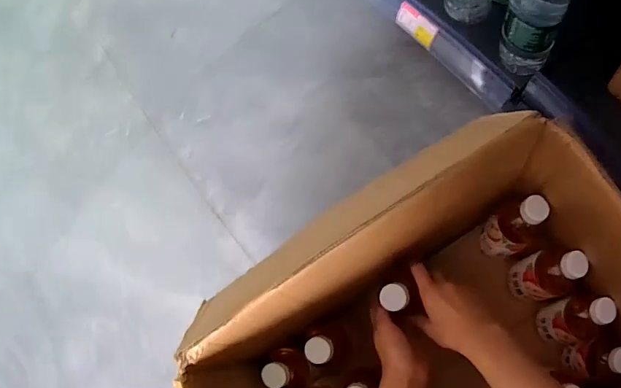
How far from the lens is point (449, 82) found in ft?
2.190

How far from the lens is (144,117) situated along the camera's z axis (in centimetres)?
81.5

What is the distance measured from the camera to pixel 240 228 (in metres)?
0.695

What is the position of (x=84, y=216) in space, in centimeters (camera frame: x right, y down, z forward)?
(-43.9, 3.3, 79.0)

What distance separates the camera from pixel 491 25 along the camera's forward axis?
55.5cm

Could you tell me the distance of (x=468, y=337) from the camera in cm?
39.5

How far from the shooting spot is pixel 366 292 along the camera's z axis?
0.512 m

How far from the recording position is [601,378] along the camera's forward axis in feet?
1.340

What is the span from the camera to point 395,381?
1.347ft

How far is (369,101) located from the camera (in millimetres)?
698
